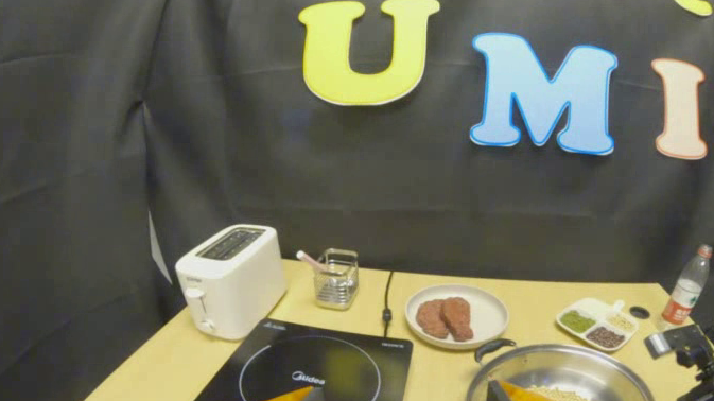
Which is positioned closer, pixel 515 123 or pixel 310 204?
pixel 515 123

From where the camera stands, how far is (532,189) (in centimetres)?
75.4

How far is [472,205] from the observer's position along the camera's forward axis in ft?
2.64

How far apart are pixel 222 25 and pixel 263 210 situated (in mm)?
651

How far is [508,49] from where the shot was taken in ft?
2.22

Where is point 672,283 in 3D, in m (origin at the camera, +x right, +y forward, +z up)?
(0.974, 0.683, -0.275)

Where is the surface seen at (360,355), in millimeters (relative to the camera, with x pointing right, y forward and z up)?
(-2, 497, -284)

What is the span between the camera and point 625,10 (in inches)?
21.41

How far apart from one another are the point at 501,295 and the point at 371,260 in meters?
0.36

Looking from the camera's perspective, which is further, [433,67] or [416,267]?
[416,267]

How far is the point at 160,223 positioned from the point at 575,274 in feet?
4.40

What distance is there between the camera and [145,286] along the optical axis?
89.9 centimetres

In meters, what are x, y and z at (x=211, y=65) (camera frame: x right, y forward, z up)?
(-0.444, 0.871, 0.458)

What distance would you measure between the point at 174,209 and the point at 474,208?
0.94 meters

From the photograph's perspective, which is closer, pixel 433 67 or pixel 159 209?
pixel 433 67

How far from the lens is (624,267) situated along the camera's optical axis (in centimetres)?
72.7

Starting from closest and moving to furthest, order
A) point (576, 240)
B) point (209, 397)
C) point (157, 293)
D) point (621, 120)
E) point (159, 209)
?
point (209, 397) < point (621, 120) < point (576, 240) < point (157, 293) < point (159, 209)

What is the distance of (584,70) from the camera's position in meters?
0.64

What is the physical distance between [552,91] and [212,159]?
93.9 cm

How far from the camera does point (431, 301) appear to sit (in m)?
0.69

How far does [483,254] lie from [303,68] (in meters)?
0.72

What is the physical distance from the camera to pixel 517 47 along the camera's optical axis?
66.9 cm

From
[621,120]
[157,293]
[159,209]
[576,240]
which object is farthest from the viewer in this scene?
[159,209]
